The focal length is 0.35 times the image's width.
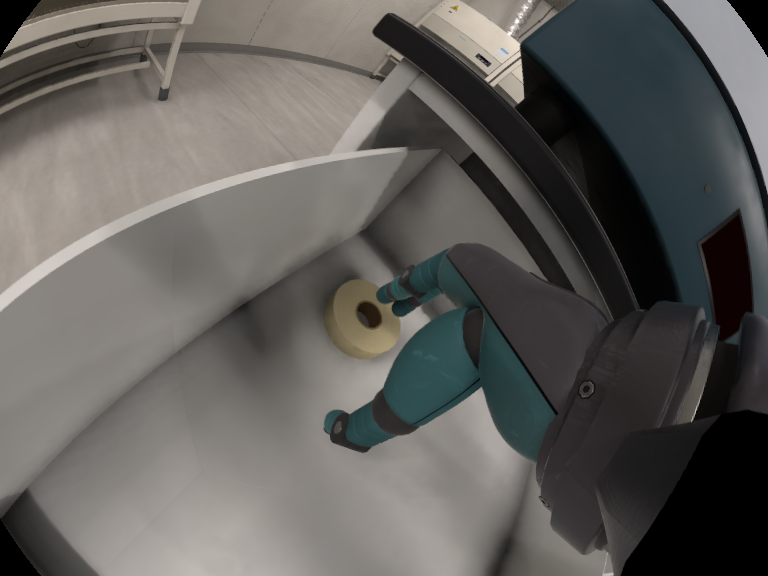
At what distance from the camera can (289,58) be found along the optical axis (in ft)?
6.73

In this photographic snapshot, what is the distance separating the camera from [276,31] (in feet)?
5.25

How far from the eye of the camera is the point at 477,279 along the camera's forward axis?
0.09 metres

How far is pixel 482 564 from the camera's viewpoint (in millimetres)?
169

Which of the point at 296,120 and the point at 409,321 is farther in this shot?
the point at 296,120

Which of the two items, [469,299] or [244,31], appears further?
[244,31]

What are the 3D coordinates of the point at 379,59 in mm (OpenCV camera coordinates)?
(-67, -3404, 3013)

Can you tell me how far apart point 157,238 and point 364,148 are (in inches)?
6.38

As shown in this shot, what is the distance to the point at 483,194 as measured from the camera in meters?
0.23

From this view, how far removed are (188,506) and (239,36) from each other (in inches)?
115.42

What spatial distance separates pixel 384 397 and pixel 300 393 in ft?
0.34

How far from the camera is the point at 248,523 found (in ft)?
0.35

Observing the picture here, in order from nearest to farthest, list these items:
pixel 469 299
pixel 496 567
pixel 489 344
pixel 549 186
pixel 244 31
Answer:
pixel 489 344
pixel 469 299
pixel 549 186
pixel 496 567
pixel 244 31

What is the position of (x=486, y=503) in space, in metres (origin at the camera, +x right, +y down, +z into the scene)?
(0.114, 0.239, 0.217)

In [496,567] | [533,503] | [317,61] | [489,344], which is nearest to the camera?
[489,344]

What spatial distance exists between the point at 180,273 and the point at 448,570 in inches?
12.42

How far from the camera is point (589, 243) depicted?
114 millimetres

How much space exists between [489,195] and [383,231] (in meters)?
0.47

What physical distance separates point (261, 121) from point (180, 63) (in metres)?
1.03

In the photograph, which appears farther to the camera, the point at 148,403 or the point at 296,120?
the point at 296,120

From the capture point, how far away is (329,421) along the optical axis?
13.0 cm

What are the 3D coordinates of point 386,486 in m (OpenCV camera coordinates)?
(0.002, 0.158, 0.175)

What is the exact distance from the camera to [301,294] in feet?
0.71
